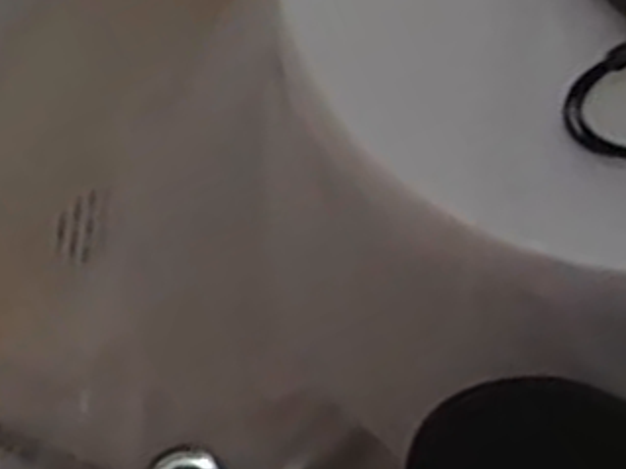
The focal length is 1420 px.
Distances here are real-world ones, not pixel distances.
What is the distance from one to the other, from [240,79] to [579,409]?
220mm

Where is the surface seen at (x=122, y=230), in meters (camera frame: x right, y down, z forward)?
(-0.143, -0.003, 1.058)

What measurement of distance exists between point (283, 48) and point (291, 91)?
2.1 cm

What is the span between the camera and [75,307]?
1.049m

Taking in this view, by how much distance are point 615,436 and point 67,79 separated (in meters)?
0.672

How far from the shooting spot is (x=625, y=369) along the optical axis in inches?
24.71

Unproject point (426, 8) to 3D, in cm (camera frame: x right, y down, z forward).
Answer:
(4.9, -9.8, 61.4)

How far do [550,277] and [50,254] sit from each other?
0.540m

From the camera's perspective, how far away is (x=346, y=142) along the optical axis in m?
0.627

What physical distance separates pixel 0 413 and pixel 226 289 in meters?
0.190

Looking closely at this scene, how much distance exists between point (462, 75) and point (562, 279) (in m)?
0.097

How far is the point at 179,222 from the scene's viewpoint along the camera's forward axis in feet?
3.436

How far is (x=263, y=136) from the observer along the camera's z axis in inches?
26.78

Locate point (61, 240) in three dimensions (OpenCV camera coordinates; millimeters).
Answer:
(-190, 4, 1068)

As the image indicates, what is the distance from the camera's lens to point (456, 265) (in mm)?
635

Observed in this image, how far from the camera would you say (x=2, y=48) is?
1133 millimetres

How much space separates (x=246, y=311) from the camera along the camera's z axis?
980 millimetres

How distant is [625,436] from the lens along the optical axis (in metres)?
0.634
